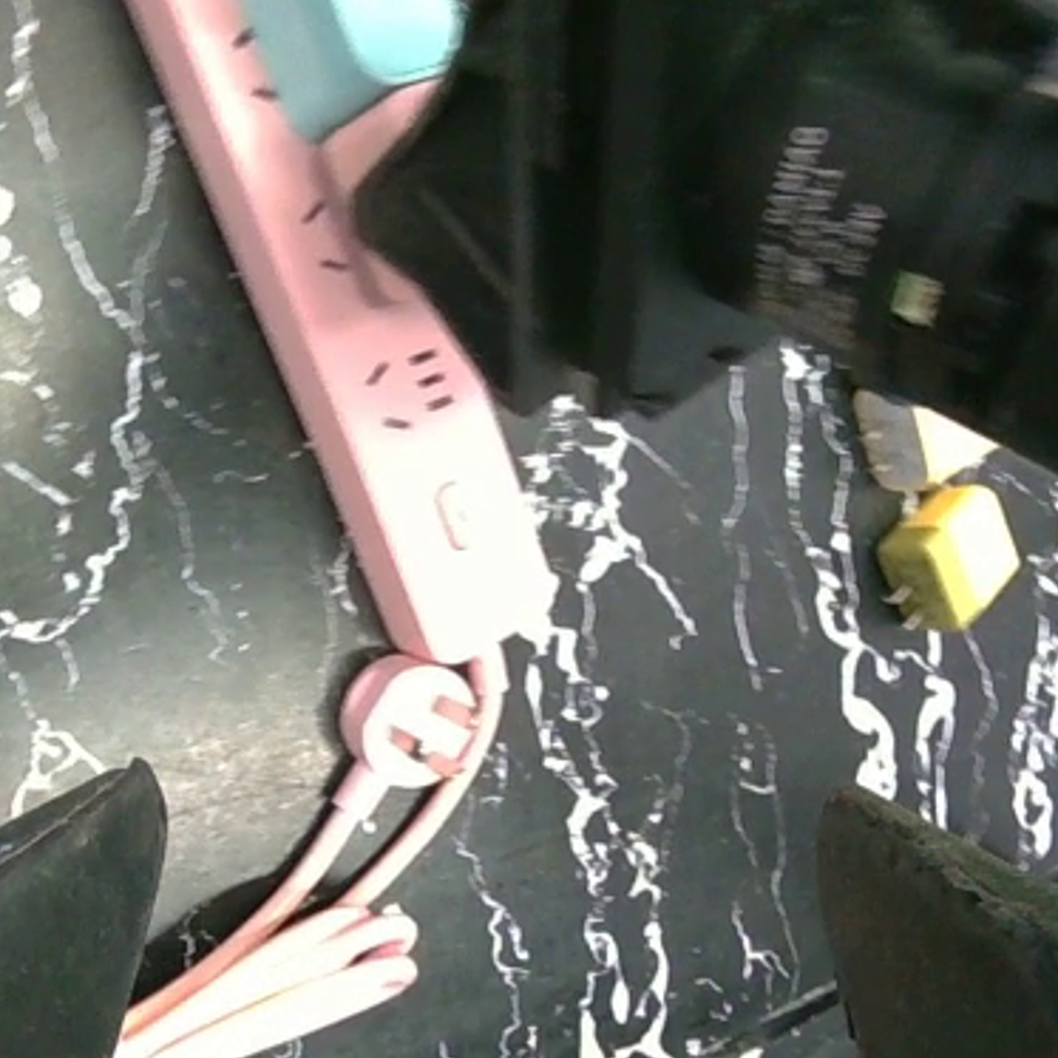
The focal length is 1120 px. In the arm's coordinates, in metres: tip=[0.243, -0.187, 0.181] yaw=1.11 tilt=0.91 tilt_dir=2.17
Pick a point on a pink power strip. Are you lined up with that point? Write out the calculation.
Pink power strip: pixel (398, 415)
Where the gripper would land if it went straight down: (145, 668)
Error right in the picture: about 0.060 m
Error up in the picture: about 0.066 m
Picture right, in the arm's axes = (cos(yaw), sin(yaw)) = (cos(1.11), sin(1.11)) = (0.445, 0.896)
Picture up, in the arm's axes = (-sin(yaw), cos(yaw)) = (-0.896, 0.445)
Move = error right * picture right + error up * picture up = 0.060 * (0.445, 0.896) + 0.066 * (-0.896, 0.445) = (-0.032, 0.083) m
New position = tip + move = (0.243, -0.187) + (-0.032, 0.083) = (0.211, -0.104) m
Distance to move = sqrt((-0.032)^2 + 0.083^2) = 0.089 m
Lined up (within 0.02 m)? 0.089 >= 0.02, so no
